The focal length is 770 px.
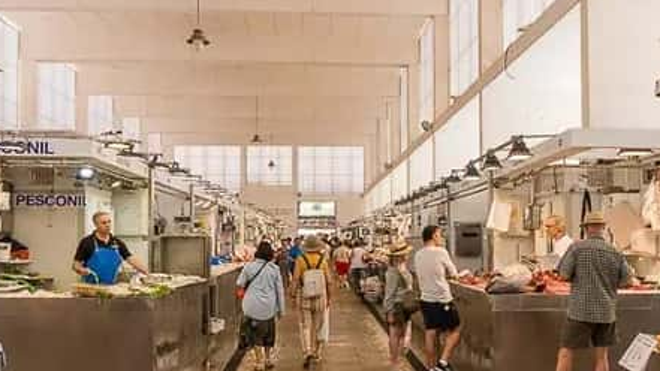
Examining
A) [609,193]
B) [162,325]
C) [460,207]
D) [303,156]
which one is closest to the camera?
[162,325]

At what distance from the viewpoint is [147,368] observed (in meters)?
7.21

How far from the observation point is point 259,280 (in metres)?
8.94

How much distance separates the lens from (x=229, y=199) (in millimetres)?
18839

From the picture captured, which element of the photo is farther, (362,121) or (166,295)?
(362,121)

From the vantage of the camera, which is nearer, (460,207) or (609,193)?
(609,193)

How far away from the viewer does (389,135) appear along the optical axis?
26056 millimetres

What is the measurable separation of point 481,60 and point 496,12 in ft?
2.56

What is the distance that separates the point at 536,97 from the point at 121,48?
9.30 meters

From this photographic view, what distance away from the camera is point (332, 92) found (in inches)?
871

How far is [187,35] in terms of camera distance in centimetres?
1738

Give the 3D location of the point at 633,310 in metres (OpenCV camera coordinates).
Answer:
(2.98, 1.22, 7.45)

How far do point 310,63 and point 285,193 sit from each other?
1901 cm

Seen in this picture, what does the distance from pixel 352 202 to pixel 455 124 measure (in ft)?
68.1

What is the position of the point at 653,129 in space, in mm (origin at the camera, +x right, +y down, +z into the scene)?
(3214, -558, 7624)

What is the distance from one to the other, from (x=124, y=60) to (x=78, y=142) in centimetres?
917

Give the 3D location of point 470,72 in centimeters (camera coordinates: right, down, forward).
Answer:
(276, -221, 1518)

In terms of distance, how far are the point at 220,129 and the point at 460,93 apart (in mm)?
15878

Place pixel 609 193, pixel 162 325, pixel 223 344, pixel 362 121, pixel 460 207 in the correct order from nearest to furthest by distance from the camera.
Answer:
pixel 162 325 → pixel 609 193 → pixel 223 344 → pixel 460 207 → pixel 362 121

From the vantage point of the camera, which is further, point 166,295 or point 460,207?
point 460,207

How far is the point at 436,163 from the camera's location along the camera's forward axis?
17.2 meters

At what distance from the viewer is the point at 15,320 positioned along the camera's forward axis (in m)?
7.17

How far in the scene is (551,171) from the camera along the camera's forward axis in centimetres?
1014
